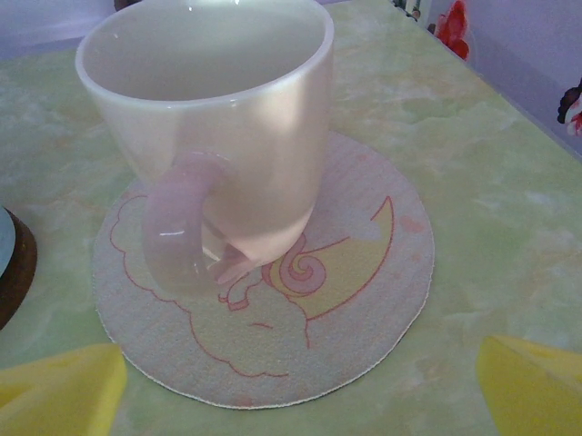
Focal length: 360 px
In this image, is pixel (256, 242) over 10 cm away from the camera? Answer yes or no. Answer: yes
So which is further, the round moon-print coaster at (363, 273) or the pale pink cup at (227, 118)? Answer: the round moon-print coaster
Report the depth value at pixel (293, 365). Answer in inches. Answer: 6 in
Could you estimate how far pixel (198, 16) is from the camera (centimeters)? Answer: 14 cm
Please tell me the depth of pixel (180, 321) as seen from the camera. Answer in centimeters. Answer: 16 cm
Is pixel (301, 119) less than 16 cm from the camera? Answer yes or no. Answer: yes
